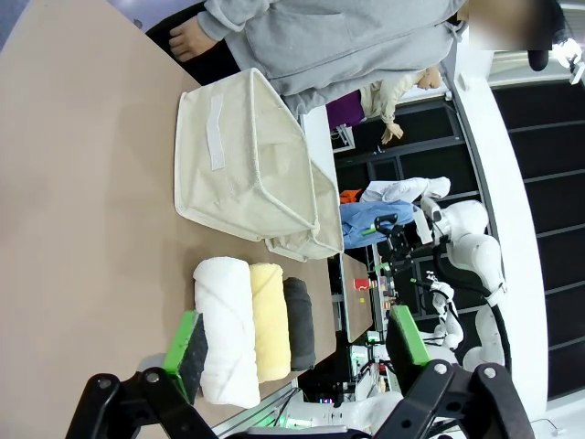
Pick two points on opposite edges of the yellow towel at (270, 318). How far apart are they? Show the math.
True span ≈ 20.8 cm
Edges: (266, 264), (275, 380)
Apparent span = √((275 - 266)² + (380 - 264)²) = 116 px
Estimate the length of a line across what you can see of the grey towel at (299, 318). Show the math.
True span ≈ 20.9 cm
Edges: (296, 278), (304, 370)
Apparent span = √((304 - 296)² + (370 - 278)²) = 92 px
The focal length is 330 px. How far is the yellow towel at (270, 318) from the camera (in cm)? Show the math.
Depth = focal length × true span / apparent span = 330 × 20.8 / 116 = 59.2 cm
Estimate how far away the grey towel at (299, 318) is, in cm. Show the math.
Depth = focal length × true span / apparent span = 330 × 20.9 / 92 = 75.0 cm
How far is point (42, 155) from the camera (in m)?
0.256
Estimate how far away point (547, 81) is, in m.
3.314
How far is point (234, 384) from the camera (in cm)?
40.2
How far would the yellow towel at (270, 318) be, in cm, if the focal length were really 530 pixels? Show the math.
Depth = focal length × true span / apparent span = 530 × 20.8 / 116 = 95.0 cm
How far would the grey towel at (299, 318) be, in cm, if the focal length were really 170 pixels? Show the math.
Depth = focal length × true span / apparent span = 170 × 20.9 / 92 = 38.6 cm
